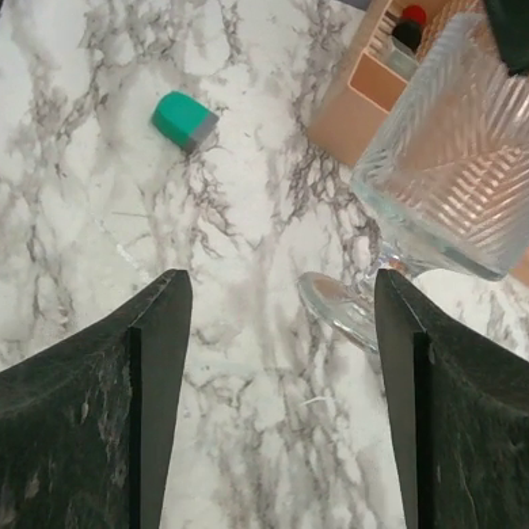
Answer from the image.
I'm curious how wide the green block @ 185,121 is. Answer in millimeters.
51 mm
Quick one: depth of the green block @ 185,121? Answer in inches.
21.1 in
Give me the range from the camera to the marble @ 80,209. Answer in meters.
0.471 m
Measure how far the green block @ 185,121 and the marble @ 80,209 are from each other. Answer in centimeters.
12.5 cm
